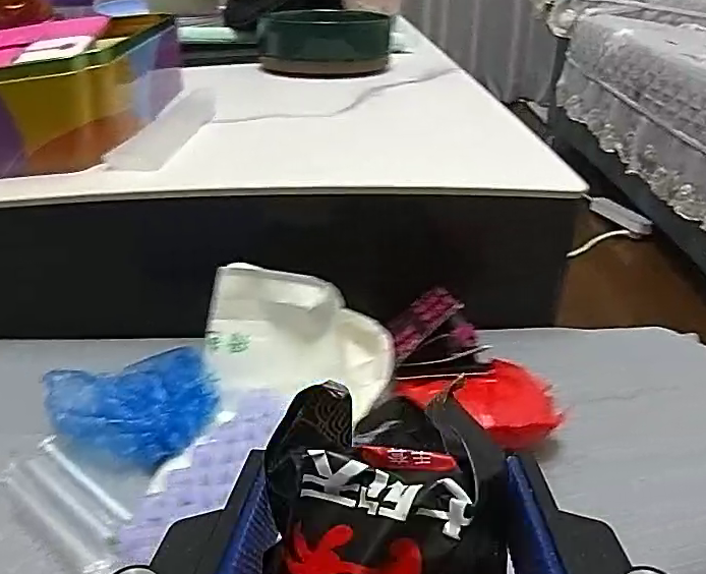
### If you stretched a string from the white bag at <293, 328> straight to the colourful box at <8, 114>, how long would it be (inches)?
9.0 inches

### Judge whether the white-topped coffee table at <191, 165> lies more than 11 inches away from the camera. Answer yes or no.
yes

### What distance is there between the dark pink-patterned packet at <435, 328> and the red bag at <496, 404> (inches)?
2.4 inches

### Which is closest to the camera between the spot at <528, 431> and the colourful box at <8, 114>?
the spot at <528, 431>

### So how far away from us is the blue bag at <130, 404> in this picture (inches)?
11.7 inches

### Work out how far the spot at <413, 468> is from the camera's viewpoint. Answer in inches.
4.2 inches

